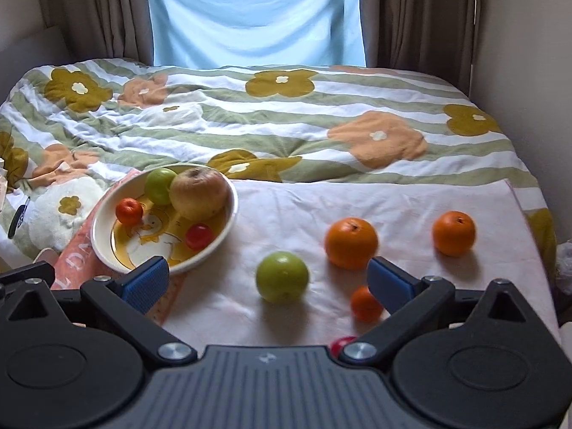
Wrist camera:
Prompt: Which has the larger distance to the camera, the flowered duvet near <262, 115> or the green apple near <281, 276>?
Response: the flowered duvet

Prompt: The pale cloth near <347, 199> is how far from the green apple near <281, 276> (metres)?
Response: 0.177 metres

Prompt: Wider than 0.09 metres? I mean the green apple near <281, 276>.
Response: no

